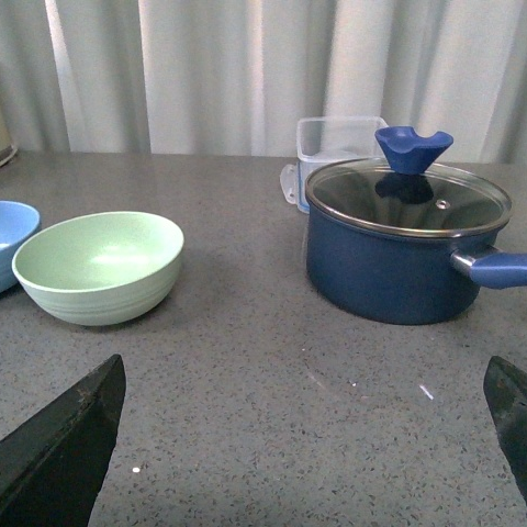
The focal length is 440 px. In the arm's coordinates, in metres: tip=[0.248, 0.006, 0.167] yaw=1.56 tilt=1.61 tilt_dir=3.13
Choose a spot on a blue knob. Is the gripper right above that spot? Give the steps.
Blue knob: pixel (410, 153)
Going straight down, the gripper lands: below the image
Offset right in the image ≈ 0.109 m
Offset up in the image ≈ 0.269 m
Image right, in the arm's axes = (cos(yaw), sin(yaw)) = (cos(1.56), sin(1.56)) = (0.011, 1.000)
Image up, in the arm's axes = (-sin(yaw), cos(yaw)) = (-1.000, 0.011)
Move = offset right × image right + offset up × image up = 0.109 × (0.011, 1.000) + 0.269 × (-1.000, 0.011) = (-0.268, 0.112) m
New position = tip + move = (0.248, 0.006) + (-0.268, 0.112) = (-0.020, 0.118) m
Distance to move = √((-0.268)² + 0.112²) = 0.290 m
Lined up (within 0.02 m)? 0.290 ≥ 0.02, so no
